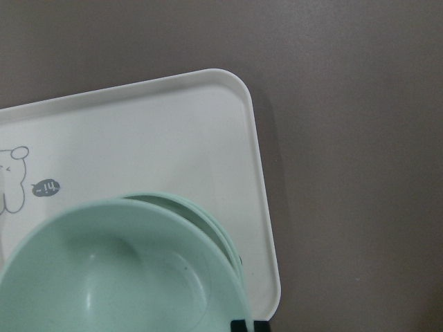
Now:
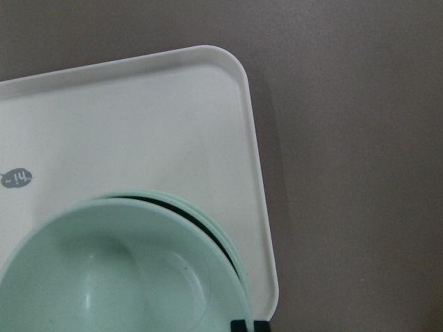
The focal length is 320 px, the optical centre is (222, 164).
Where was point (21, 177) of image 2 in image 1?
[50, 187]
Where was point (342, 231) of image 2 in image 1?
[339, 235]
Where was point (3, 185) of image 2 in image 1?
[34, 194]
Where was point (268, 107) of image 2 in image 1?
[270, 122]
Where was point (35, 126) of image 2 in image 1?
[62, 142]
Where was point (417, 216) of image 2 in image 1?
[408, 221]
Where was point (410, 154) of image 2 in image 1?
[401, 164]
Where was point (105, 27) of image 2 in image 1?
[124, 53]
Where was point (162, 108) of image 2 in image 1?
[175, 124]
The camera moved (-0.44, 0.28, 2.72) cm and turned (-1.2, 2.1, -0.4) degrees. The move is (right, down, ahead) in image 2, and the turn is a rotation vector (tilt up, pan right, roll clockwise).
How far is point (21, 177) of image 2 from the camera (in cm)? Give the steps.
Match in image 1: (50, 187)
Lens distortion: small
With the camera's turn undone = (50, 187) rotated by (1.2, -2.1, 0.4) degrees = (35, 179)
Shift in x = 35 - 21 = 14 px
Pixels from centre = 35 - 222 = -187 px
Depth = (focal length * move right - pixels from centre * move ahead) / shift = (320 * (-0.44) - (-187) * 2.72) / 14 = (-140.8 - (-508.64)) / 14 = 367.84 / 14 = 26.3 cm
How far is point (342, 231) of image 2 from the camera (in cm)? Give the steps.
Match in image 1: (339, 235)
Lens distortion: small
With the camera's turn undone = (339, 235) rotated by (1.2, -2.1, 0.4) degrees = (325, 228)
Shift in x = 325 - 342 = -17 px
Pixels from centre = 325 - 222 = 103 px
Depth = (focal length * move right - pixels from centre * move ahead) / shift = (320 * (-0.44) - 103 * 2.72) / (-17) = (-140.8 - 280.16) / (-17) = -420.96 / (-17) = 24.8 cm
